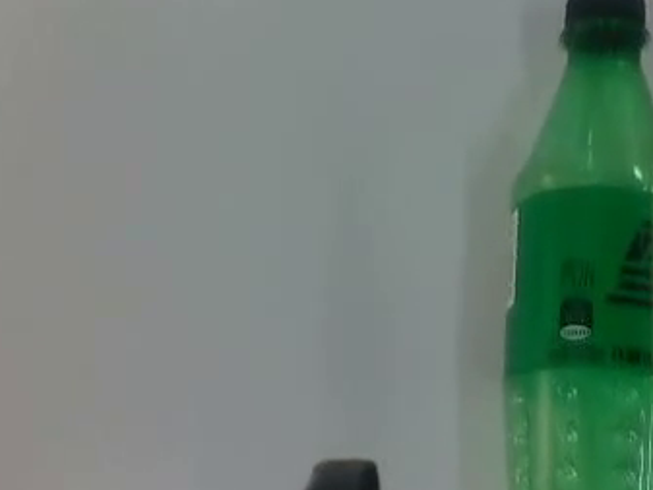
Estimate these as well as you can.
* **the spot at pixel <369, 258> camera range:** 43 centimeters.
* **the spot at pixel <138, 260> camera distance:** 44 centimeters.
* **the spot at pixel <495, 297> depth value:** 42 centimeters.
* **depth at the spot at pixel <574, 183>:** 37 centimeters.
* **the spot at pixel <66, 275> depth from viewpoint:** 44 centimeters.
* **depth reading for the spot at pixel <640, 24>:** 41 centimeters.
